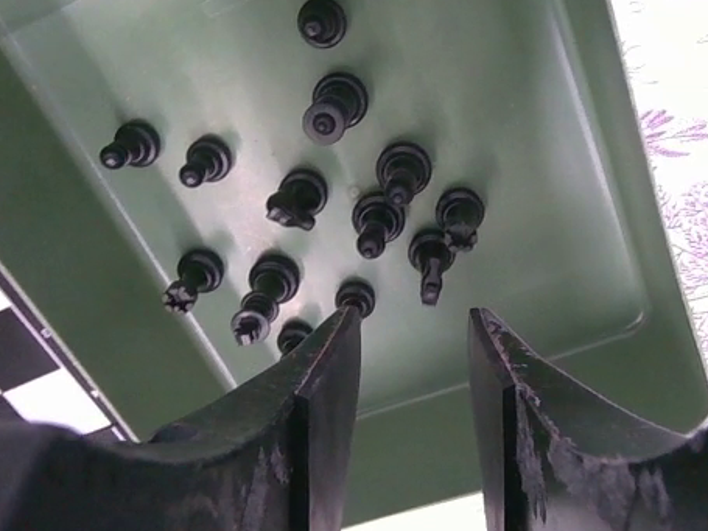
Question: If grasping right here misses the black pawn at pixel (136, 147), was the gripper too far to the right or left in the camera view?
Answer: right

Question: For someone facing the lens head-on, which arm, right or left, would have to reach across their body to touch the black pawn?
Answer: left

